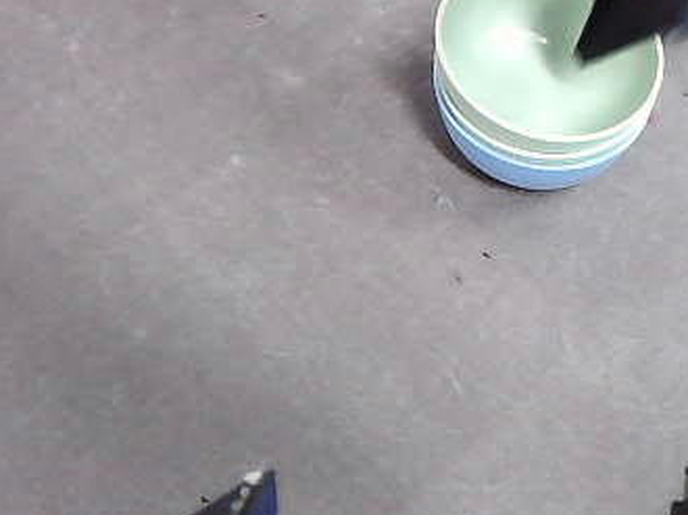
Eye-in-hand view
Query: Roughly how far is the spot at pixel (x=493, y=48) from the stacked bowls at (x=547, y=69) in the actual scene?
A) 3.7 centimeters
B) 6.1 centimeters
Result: A
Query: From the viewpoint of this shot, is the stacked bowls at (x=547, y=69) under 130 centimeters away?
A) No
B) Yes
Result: B
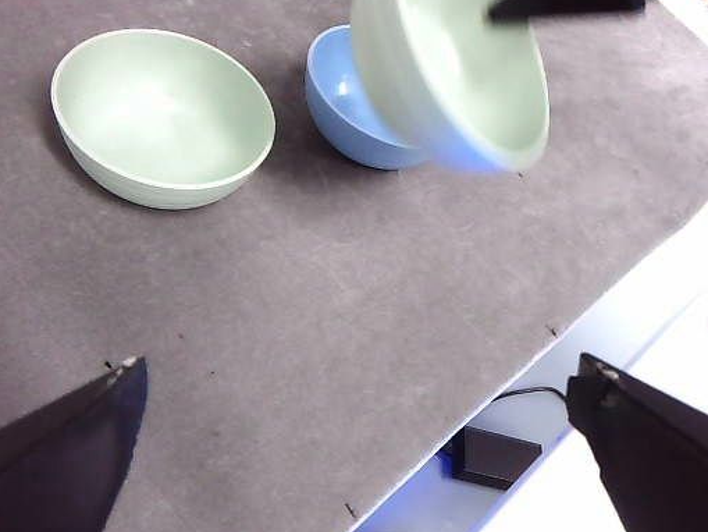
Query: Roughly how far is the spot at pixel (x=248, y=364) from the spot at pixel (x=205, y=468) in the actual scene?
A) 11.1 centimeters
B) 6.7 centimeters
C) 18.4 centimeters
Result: B
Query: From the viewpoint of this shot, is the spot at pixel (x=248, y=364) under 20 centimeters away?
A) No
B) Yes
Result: A
